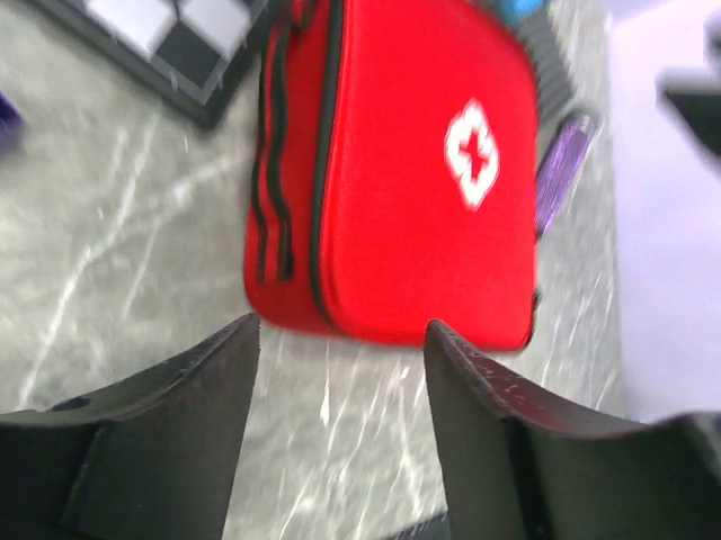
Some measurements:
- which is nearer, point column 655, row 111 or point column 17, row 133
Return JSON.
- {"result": "point column 17, row 133"}
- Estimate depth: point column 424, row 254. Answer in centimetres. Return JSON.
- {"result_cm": 26.0}
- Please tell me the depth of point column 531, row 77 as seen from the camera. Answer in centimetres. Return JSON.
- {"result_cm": 35.3}
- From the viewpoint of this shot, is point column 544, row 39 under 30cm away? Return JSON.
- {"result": false}
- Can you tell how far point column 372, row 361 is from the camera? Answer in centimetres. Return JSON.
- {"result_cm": 36.5}
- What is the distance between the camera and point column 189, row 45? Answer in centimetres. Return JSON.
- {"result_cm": 25.8}
